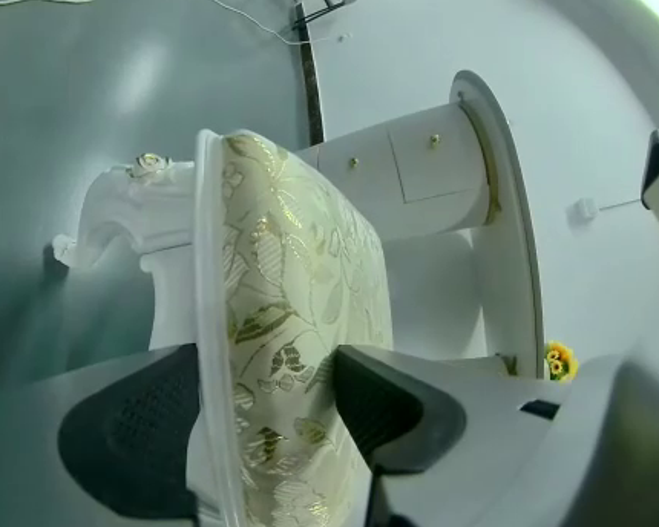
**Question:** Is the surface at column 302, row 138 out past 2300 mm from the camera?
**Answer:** no

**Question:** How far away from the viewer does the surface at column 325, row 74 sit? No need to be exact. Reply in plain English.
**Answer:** Its depth is about 1478 mm.

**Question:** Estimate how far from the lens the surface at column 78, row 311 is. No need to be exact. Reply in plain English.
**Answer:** I'd say 250 mm.

